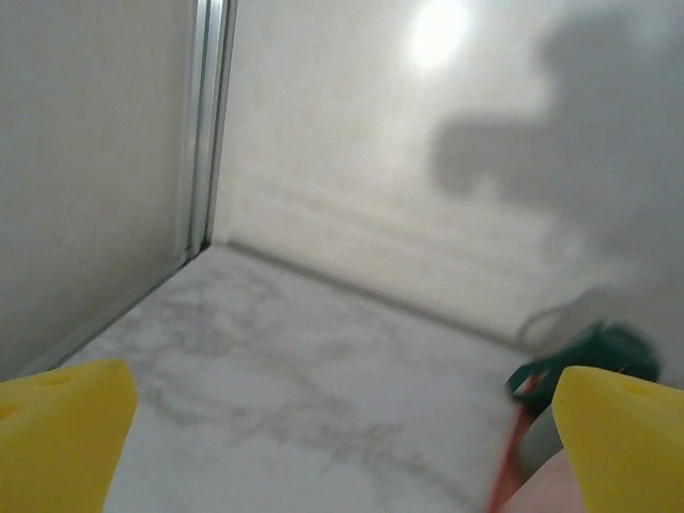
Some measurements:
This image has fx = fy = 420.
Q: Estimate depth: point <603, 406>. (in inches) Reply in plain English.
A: 3.1 inches, roughly.
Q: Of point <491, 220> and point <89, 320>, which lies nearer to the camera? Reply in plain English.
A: Point <89, 320> is closer to the camera.
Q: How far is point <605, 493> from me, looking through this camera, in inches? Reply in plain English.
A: The depth is 3.1 inches.
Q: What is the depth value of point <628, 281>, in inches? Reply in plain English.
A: 18.7 inches.
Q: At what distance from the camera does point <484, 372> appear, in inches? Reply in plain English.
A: 18.4 inches, roughly.
